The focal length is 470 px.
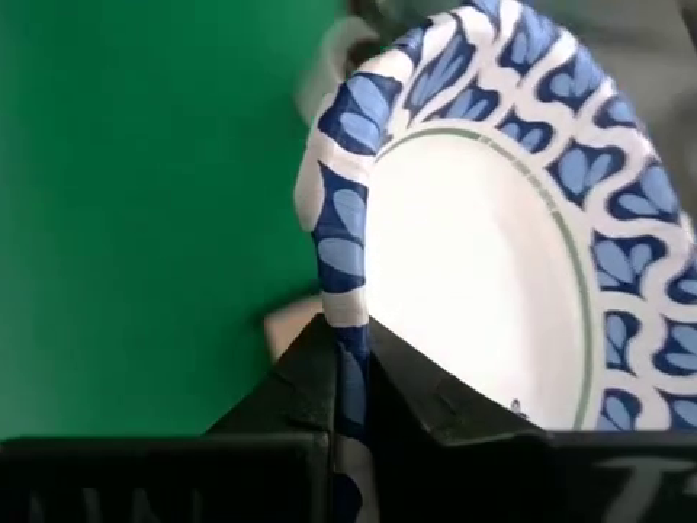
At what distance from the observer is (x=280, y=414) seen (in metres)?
0.06

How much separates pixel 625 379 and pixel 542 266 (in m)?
0.05

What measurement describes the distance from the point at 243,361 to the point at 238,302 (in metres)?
0.05

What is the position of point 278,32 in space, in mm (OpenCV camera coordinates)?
(-76, -244, 499)

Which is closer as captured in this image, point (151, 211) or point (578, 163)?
point (578, 163)

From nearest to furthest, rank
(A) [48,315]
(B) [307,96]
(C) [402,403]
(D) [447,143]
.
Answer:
(C) [402,403] → (D) [447,143] → (A) [48,315] → (B) [307,96]

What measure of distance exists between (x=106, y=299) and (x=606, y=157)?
339 millimetres

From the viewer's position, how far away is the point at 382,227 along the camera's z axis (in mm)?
139

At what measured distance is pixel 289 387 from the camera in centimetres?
7.0

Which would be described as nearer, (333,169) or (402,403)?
(402,403)

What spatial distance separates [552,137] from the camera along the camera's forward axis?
0.568 ft

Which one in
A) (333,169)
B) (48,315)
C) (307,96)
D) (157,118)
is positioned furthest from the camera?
(307,96)

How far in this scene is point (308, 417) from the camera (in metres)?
0.06

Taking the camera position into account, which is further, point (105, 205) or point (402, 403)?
point (105, 205)

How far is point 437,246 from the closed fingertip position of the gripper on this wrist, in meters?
0.06

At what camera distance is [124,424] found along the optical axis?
33.9cm

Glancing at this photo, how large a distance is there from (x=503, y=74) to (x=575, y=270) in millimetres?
83

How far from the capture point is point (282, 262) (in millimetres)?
435

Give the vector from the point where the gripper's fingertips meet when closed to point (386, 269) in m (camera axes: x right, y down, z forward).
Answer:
(0.010, -0.017, 0.030)

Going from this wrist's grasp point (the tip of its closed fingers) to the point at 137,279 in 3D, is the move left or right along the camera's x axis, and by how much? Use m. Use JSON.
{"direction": "left", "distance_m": 0.172}

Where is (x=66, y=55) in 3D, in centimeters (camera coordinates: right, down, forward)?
(-24.3, -17.7, 38.6)

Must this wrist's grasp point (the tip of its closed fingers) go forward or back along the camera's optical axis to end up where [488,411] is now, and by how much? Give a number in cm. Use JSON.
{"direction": "back", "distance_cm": 4.3}

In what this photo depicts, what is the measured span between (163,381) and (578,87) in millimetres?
333

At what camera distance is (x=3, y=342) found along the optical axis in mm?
315

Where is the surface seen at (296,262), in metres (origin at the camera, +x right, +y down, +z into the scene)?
(-0.049, 0.001, 0.442)

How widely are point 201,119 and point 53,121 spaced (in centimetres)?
12.4

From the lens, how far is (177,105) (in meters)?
0.42
